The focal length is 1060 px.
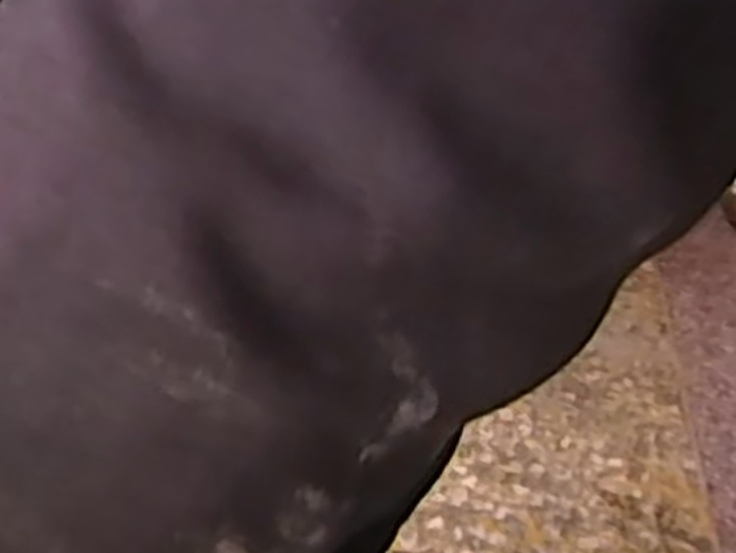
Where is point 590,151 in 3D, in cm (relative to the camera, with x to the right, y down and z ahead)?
(2.6, -1.4, 13.1)

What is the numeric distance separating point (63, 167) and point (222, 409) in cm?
3.2

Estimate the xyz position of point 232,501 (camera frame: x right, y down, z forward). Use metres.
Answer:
(-0.015, 0.026, 0.119)

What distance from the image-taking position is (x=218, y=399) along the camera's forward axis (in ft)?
0.373

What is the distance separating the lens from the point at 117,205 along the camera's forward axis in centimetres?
11.3

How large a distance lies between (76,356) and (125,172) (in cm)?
2.1

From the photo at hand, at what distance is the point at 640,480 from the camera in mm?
817

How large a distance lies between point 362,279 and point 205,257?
0.060ft

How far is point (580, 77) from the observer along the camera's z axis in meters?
0.127

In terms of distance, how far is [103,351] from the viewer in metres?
0.110

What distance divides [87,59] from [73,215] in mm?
19

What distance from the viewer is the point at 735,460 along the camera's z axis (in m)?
0.850

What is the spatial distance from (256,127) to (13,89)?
29 millimetres

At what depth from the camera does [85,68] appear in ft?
0.390

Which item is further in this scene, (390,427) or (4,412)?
(390,427)

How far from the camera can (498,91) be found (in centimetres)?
12.4

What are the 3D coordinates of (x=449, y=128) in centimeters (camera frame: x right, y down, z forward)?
(0.9, -1.6, 12.2)

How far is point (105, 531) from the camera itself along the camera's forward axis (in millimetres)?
112
